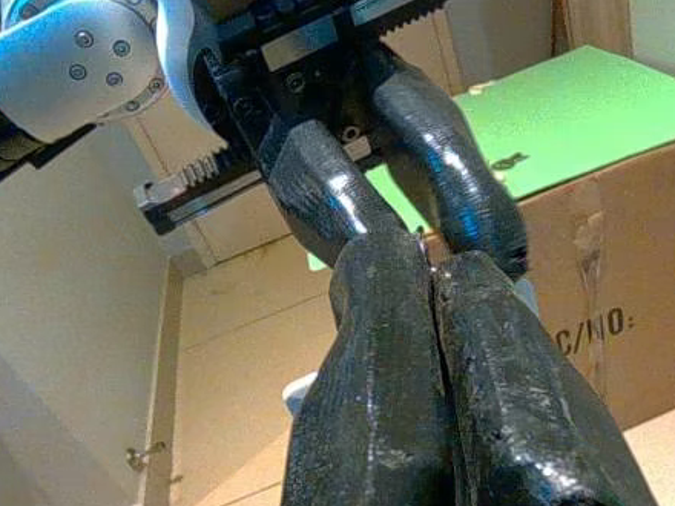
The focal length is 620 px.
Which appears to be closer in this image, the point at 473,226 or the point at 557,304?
the point at 473,226

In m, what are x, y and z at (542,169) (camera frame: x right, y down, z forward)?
(0.263, -0.108, 0.781)

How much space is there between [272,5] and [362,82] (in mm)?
30

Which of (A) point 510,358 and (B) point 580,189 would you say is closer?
(A) point 510,358

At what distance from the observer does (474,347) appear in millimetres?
69

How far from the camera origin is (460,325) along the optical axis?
0.074 meters

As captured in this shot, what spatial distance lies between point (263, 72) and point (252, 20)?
1.3cm

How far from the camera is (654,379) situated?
90.7 centimetres

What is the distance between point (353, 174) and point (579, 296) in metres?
0.765

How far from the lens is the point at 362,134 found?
0.174 meters

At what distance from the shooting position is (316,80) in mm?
162

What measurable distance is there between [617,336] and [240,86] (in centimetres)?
83.6

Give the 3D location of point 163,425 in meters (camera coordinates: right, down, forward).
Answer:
(-0.355, 0.352, 1.301)

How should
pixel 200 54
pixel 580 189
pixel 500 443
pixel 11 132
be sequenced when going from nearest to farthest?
pixel 500 443 → pixel 200 54 → pixel 11 132 → pixel 580 189

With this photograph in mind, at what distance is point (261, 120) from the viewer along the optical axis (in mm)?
151

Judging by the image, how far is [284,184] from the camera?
13.7 cm

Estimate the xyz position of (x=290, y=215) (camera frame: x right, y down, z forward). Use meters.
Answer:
(-0.010, -0.008, 0.139)

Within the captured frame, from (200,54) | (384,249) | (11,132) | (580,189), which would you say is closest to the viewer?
(384,249)

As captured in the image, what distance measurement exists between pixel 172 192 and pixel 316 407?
12.1 centimetres

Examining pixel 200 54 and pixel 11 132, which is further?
pixel 11 132

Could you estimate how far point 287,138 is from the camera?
0.139 m

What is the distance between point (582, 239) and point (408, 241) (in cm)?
74.4

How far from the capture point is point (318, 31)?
0.156 m
